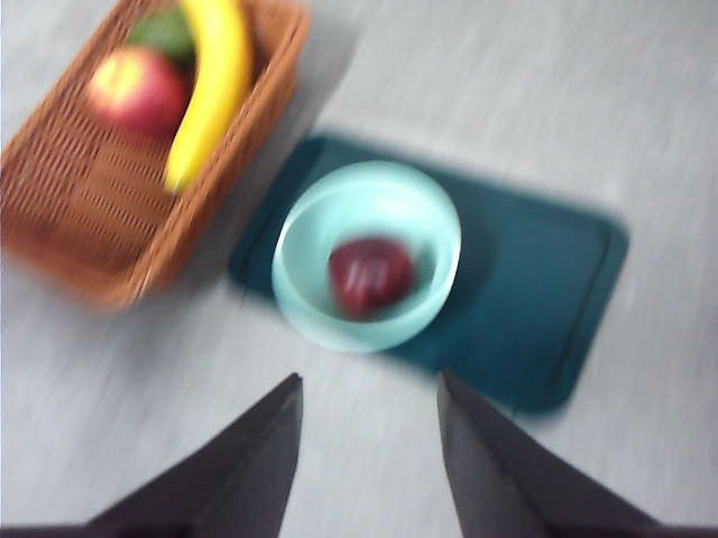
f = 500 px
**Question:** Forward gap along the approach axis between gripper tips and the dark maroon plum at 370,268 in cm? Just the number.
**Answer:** 19

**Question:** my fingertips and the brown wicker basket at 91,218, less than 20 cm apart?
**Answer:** No

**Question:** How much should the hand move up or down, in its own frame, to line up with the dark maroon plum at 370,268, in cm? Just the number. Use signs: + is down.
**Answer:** 4

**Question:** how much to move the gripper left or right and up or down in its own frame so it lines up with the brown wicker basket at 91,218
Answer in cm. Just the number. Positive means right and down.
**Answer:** [-24, 5]

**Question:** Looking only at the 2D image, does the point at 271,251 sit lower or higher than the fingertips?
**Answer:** Higher

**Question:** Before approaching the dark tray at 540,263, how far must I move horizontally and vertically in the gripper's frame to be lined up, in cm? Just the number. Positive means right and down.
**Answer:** [12, 5]

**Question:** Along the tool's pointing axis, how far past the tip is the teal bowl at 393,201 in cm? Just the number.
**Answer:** 25

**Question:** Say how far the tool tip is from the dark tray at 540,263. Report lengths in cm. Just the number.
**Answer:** 26

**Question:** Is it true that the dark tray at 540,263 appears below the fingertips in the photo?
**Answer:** No

